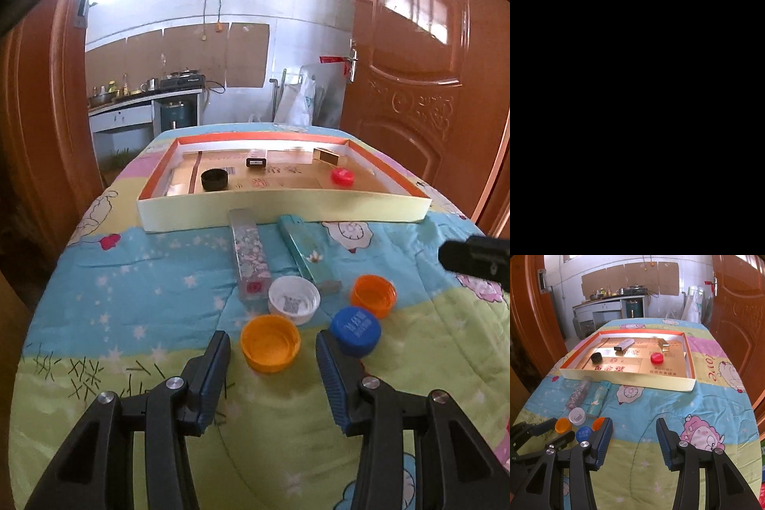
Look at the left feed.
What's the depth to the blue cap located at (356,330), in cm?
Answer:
Roughly 12.3 centimeters.
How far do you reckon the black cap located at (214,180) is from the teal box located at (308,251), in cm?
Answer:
Roughly 13.7 centimeters.
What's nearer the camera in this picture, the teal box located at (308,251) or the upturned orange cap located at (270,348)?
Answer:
The upturned orange cap.
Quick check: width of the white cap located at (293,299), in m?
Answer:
Roughly 0.030 meters.
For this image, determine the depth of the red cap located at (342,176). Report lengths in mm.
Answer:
Roughly 268 millimeters.
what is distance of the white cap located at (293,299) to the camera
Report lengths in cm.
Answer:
Roughly 14.0 centimeters.
